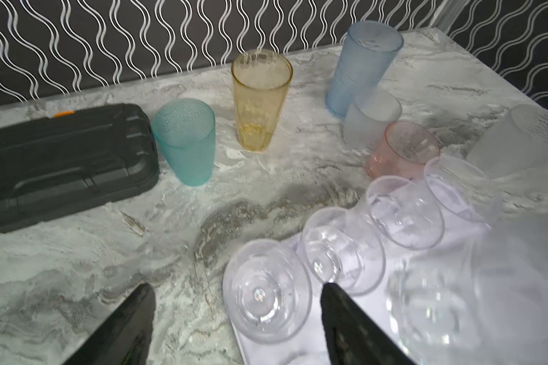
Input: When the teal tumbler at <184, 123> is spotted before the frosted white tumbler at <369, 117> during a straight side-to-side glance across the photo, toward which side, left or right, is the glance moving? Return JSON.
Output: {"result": "right"}
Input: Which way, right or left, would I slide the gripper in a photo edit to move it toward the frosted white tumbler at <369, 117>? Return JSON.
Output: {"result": "right"}
